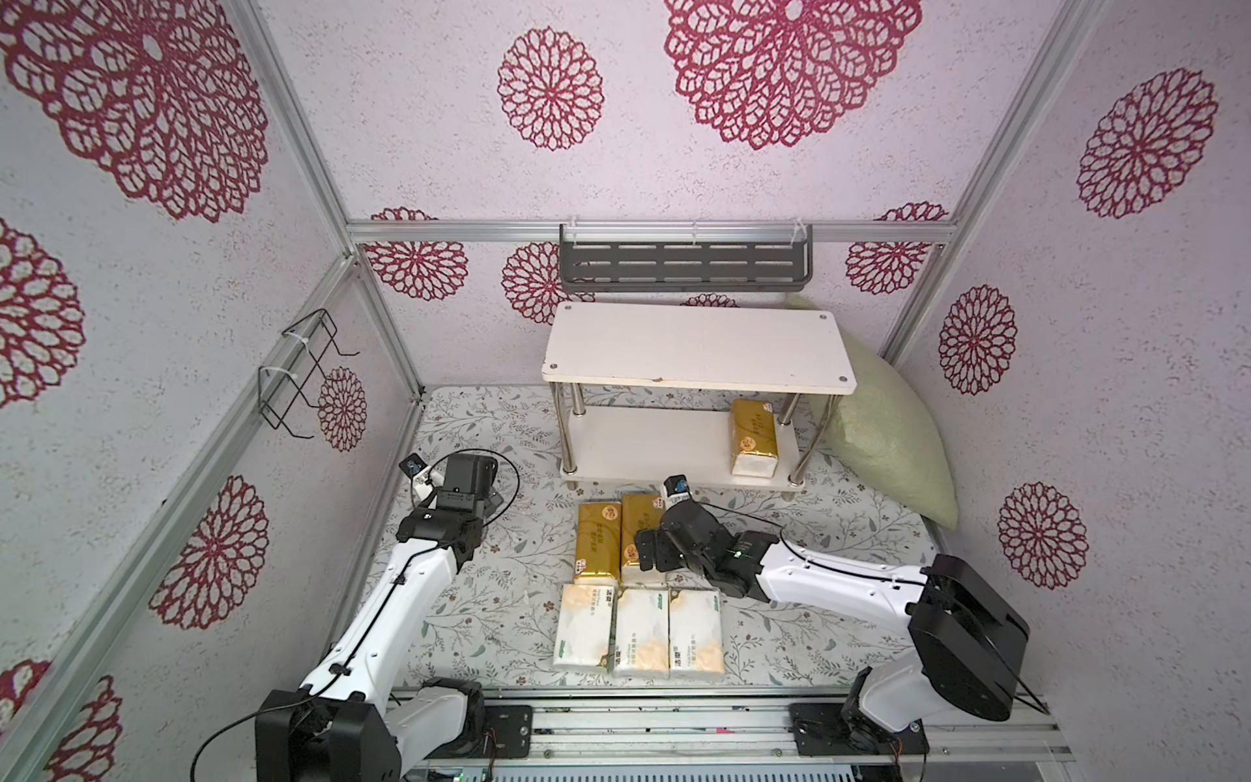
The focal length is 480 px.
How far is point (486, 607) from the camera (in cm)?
88.7
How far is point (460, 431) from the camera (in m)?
1.16
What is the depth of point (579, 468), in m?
1.00
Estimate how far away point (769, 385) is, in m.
0.76
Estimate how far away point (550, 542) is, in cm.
96.7
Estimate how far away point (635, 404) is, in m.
1.21
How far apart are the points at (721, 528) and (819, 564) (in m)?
0.15
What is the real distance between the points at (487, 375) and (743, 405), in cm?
65.6
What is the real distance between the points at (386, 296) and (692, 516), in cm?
85.8
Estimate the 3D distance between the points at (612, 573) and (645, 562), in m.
0.09
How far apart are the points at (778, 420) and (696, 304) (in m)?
0.32
